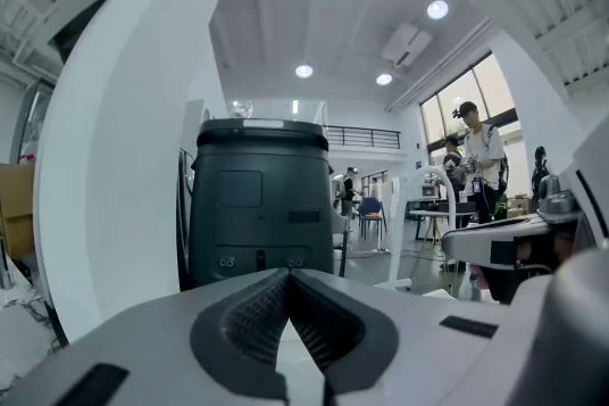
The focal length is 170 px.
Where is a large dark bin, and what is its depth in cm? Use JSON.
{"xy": [259, 208], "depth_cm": 55.9}
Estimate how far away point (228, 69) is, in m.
5.223
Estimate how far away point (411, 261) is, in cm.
179.4
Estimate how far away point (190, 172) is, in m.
0.970
